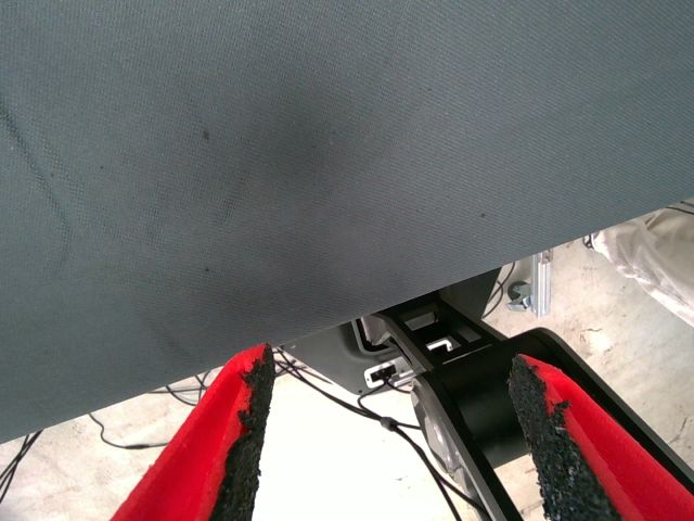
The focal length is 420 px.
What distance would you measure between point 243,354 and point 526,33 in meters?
0.139

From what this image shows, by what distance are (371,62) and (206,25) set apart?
5.0 cm

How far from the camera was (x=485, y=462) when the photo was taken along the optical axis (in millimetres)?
390

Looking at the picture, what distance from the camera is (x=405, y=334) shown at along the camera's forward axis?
64.8cm

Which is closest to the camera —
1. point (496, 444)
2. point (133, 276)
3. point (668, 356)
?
point (133, 276)

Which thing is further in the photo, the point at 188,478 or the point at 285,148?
the point at 285,148

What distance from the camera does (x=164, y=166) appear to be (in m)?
0.130

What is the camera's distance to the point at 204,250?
145 mm

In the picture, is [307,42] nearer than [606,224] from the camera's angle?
Yes

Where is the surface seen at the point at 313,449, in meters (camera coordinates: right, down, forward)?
(-0.127, 0.584, 1.328)

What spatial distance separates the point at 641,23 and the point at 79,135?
0.194 meters

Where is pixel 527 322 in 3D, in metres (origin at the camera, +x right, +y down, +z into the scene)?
(0.571, 0.191, 1.385)

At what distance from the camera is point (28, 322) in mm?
139

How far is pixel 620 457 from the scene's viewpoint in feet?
0.222

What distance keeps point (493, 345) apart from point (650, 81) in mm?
388

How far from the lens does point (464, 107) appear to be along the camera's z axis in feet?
0.487

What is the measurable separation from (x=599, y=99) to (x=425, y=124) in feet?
0.239

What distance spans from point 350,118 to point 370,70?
0.053ft

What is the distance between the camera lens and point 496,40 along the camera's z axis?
0.141 meters

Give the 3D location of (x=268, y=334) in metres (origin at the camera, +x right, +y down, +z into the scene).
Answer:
(-0.034, 0.028, 0.167)

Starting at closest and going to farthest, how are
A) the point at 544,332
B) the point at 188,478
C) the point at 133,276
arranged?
the point at 188,478 → the point at 133,276 → the point at 544,332

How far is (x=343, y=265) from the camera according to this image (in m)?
0.163
